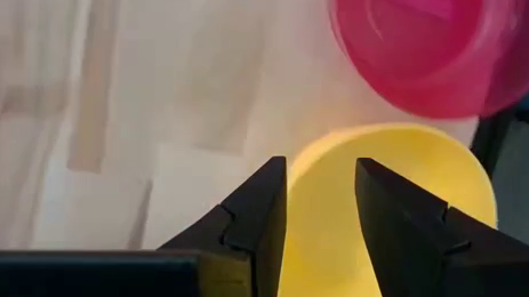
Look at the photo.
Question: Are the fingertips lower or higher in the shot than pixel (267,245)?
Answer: higher

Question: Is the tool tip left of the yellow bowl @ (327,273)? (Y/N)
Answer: Y

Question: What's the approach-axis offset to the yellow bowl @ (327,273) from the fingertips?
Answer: 7.1 cm

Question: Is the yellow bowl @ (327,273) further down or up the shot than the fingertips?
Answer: down

